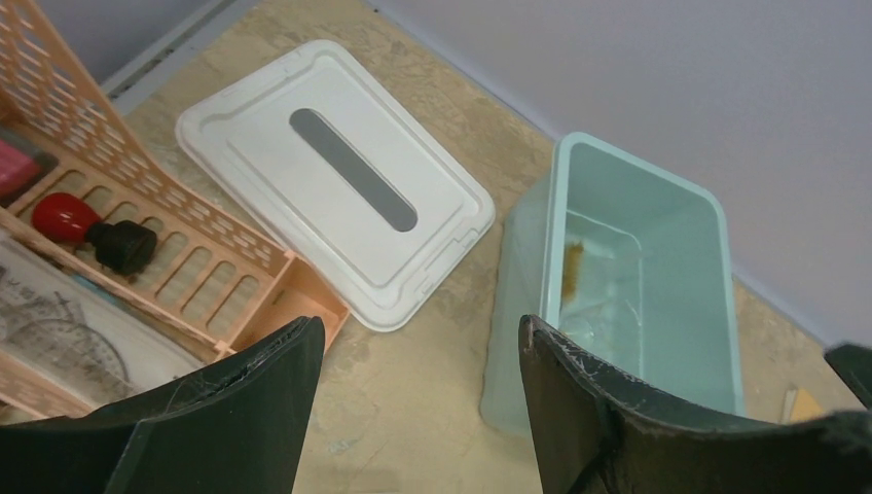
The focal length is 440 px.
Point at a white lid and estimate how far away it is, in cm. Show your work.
Position in the image: (306, 141)
Opposite edges: (243, 79), (446, 276)
Span in pixels = sqrt((446 - 243)^2 + (276 - 79)^2) = 283 px
Actual span: about 28.9 cm
Distance = focal length * actual span / span in pixels = 440 * 28.9 / 283 = 44.9 cm
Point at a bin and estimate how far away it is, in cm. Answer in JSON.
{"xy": [646, 311], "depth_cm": 51.2}
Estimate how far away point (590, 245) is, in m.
0.56
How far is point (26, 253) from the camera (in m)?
0.30
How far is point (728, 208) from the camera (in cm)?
59.9
